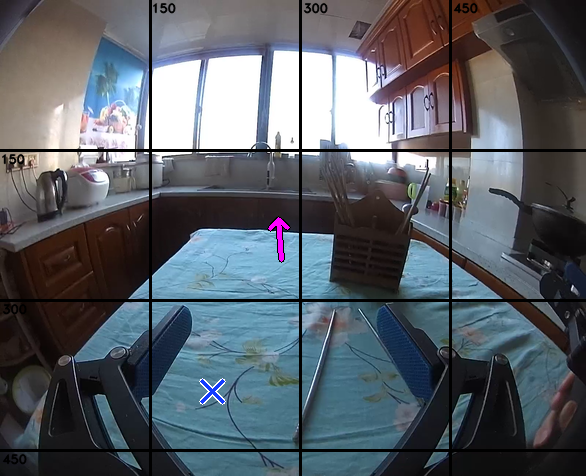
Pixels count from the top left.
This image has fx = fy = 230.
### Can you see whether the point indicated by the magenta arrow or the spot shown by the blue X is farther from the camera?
The point indicated by the magenta arrow

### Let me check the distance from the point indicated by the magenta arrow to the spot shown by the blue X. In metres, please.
1.28 meters

